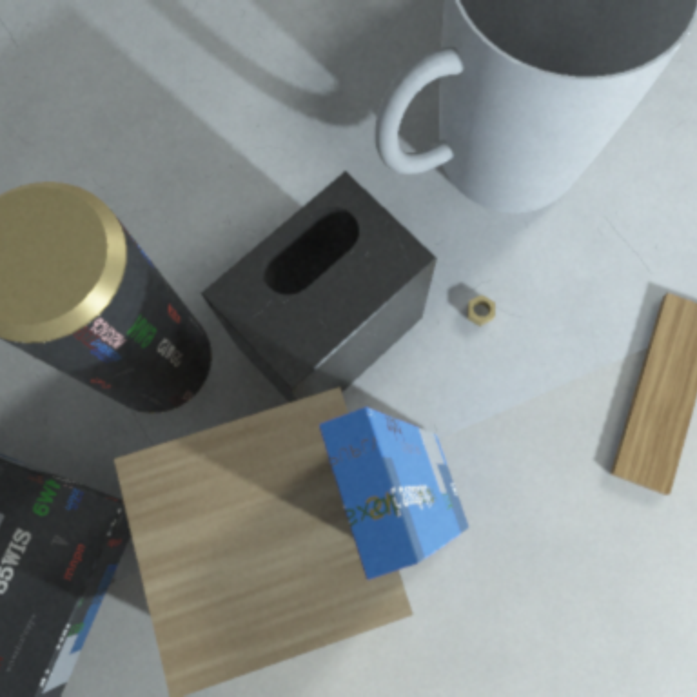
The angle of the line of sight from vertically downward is 15°.
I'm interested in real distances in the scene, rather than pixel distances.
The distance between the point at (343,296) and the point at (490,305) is 10.2 centimeters.
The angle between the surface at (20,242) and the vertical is 90°.
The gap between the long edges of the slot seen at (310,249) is 2.1 centimeters.
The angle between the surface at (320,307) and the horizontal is 0°.
